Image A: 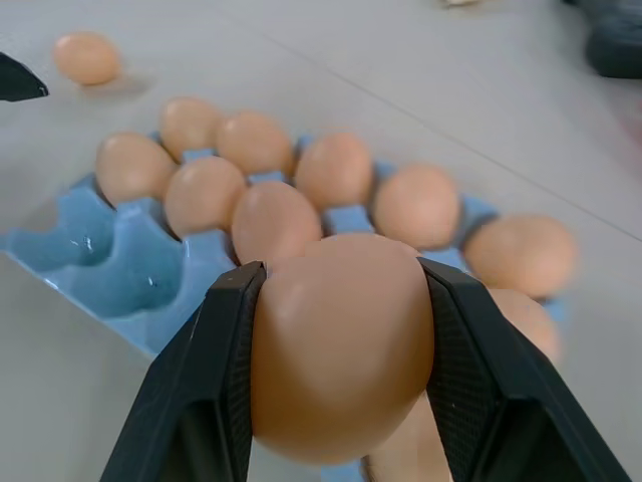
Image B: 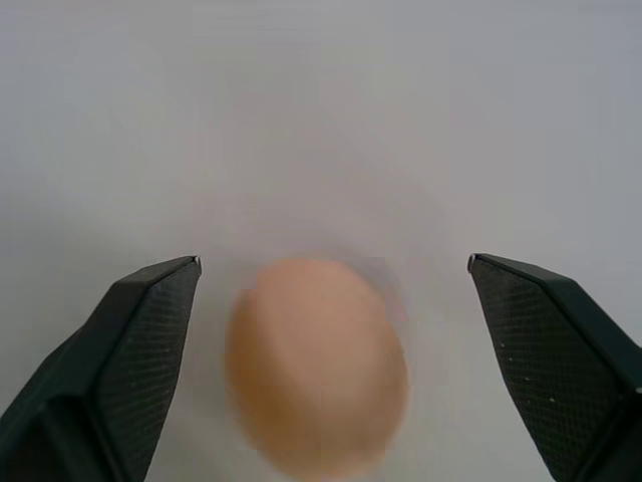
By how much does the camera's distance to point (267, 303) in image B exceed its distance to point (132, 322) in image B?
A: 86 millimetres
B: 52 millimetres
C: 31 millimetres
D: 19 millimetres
C: 31 millimetres
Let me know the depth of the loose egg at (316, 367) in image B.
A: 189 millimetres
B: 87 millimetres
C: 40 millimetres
B: 87 millimetres
